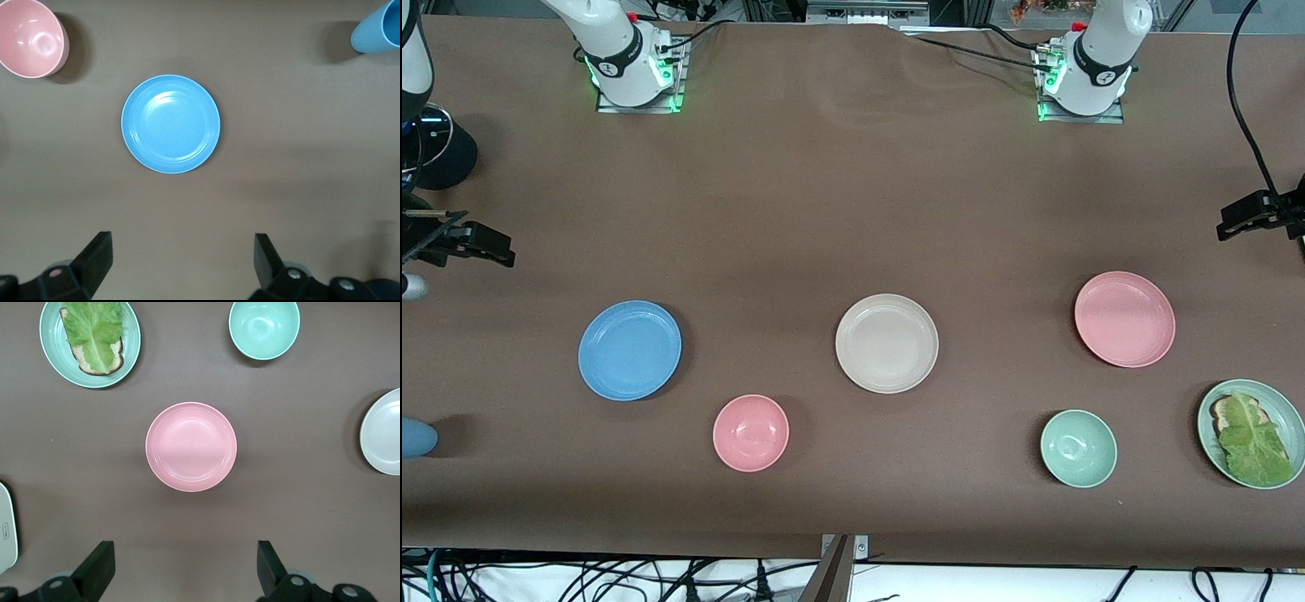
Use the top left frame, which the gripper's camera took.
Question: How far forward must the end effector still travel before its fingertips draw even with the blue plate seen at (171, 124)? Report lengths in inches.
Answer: 14

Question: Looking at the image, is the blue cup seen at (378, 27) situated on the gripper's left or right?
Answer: right

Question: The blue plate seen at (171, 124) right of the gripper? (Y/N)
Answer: N

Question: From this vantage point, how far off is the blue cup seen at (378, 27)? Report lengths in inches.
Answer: 15

